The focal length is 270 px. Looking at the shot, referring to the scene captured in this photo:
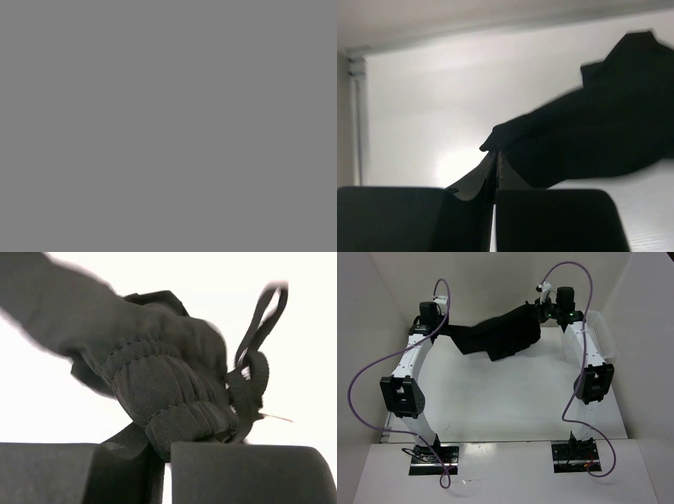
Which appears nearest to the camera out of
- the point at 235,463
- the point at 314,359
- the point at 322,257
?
the point at 235,463

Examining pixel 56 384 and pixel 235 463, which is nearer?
pixel 235 463

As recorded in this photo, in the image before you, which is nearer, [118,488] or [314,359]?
[118,488]

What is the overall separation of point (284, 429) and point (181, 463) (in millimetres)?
417

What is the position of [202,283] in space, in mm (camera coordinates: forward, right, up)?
(476, 62, 171)

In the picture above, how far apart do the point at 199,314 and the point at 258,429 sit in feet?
0.699

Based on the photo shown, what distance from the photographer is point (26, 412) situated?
1.428 feet

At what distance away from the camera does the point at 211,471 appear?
0.032m

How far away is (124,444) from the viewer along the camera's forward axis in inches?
3.13

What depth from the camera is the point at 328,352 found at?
40.0cm

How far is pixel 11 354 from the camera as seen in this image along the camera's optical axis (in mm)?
462

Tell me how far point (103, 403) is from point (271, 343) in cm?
29.2

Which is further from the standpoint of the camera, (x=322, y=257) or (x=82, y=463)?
(x=322, y=257)

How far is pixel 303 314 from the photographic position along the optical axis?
1.286 ft

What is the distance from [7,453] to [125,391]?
7.0 centimetres

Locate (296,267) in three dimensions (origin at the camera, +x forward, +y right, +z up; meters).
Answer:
(0.375, 0.188, 0.163)

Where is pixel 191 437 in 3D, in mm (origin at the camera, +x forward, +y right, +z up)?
(86, 7, -19)

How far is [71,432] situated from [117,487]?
0.405 meters

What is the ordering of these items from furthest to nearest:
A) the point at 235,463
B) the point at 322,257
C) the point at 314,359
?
the point at 314,359 → the point at 322,257 → the point at 235,463

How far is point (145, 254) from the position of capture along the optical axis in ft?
1.629

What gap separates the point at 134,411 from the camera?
10.1 cm

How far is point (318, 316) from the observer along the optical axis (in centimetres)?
38.1

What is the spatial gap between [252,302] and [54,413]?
371 millimetres
